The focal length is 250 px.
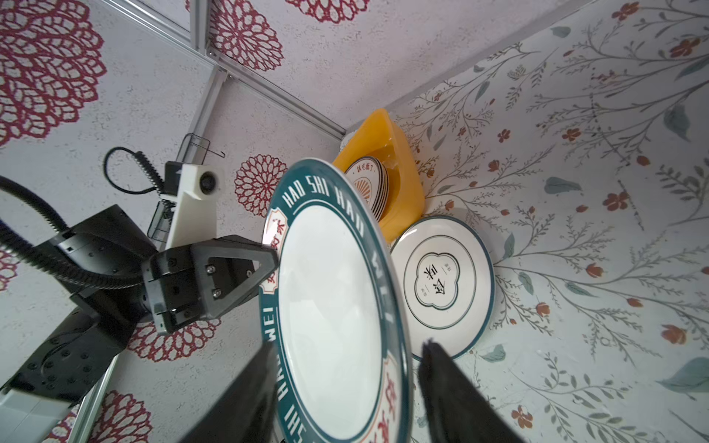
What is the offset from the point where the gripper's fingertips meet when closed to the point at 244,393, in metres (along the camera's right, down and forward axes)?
(-0.028, -0.005, -0.027)

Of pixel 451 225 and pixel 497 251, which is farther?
pixel 451 225

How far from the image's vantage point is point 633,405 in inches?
7.05

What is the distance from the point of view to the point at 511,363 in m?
0.246

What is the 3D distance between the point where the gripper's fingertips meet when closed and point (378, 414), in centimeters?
3.6

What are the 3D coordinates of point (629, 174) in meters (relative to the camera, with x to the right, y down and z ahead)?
(0.244, -0.033, 0.217)

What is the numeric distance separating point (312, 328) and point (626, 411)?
0.237 metres

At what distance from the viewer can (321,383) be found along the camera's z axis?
16.3 centimetres

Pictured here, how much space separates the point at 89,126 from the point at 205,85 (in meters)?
0.250

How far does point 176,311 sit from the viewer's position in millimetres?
215

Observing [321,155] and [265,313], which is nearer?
[265,313]

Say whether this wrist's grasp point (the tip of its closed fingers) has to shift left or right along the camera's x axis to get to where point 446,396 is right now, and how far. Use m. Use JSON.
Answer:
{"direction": "right", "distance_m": 0.028}

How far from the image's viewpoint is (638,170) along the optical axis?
0.214m

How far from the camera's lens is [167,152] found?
1.947 ft

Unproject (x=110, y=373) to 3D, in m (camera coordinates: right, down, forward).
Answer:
(-0.514, 0.315, 0.525)

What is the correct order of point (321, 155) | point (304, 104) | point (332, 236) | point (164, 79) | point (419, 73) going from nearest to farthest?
point (332, 236)
point (419, 73)
point (164, 79)
point (304, 104)
point (321, 155)

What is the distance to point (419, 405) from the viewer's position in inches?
12.33

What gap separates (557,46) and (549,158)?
14.2 cm

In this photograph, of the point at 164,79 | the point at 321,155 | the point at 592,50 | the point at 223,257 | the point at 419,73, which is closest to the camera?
the point at 223,257

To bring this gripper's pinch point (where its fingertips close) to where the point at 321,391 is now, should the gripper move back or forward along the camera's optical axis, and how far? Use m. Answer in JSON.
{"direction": "forward", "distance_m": 0.067}

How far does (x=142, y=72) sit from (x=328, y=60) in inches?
16.87

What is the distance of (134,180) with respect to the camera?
1.845 feet

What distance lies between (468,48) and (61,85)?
799 millimetres

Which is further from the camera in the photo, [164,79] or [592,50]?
[164,79]

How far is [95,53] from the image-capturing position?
52.7 cm

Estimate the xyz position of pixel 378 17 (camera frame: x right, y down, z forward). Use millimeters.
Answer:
(45, -324, 433)

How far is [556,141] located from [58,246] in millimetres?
497
